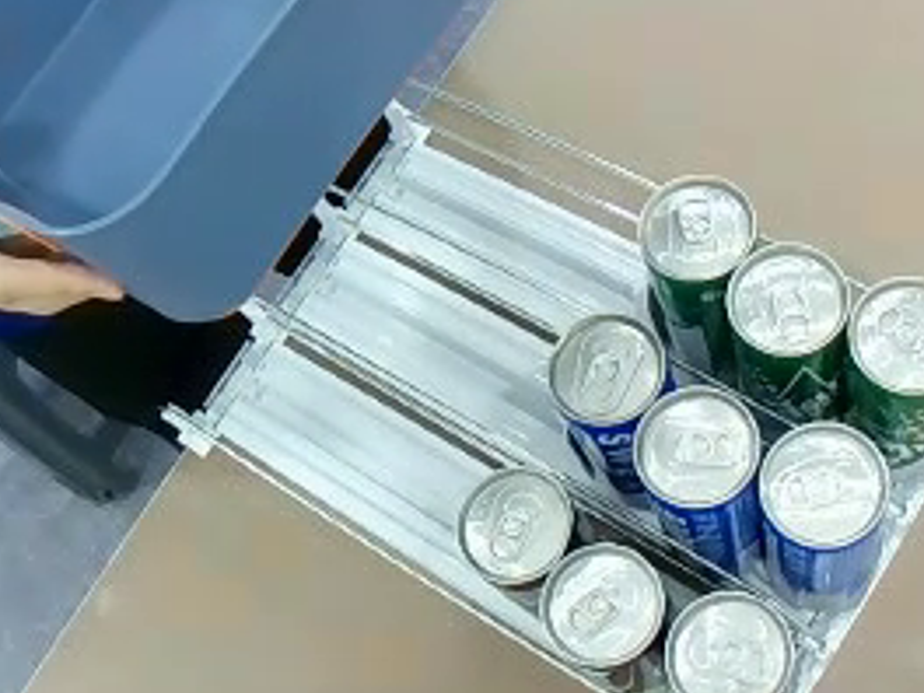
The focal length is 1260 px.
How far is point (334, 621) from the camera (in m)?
0.682
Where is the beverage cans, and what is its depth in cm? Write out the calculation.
Position in the image: (698, 460)
Endpoints: (641, 476), (752, 480)
Size in pixels = sqrt((752 - 641)**2 + (480 - 476)**2) = 111 px
Real size ~ 4.6 cm
Depth = focal length * real size / size in pixels = 1260 * 4.6 / 111 = 52.2 cm
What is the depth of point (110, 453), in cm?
178.5
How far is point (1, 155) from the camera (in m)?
0.576
